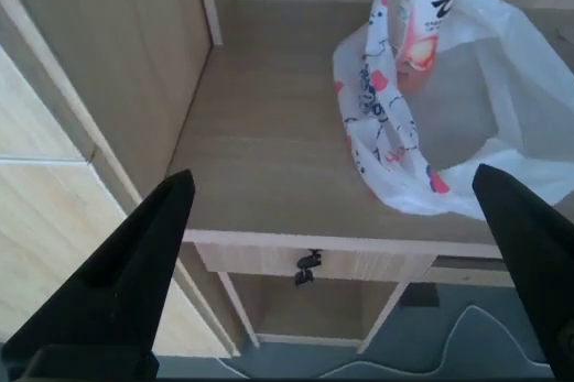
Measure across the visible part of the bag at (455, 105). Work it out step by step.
Actual span ≈ 26.3 cm
Edge pixels: (361, 173), (546, 40)
Apparent span = √((546 − 361)² + (173 − 40)²) = 228 px
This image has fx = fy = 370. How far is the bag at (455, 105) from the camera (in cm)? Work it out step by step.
Depth = focal length × actual span / apparent span = 370 × 26.3 / 228 = 42.7 cm
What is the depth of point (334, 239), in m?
0.372
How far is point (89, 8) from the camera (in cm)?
25.8
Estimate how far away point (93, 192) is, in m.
0.316
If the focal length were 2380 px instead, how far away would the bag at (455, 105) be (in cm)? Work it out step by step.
Depth = focal length × actual span / apparent span = 2380 × 26.3 / 228 = 274.5 cm
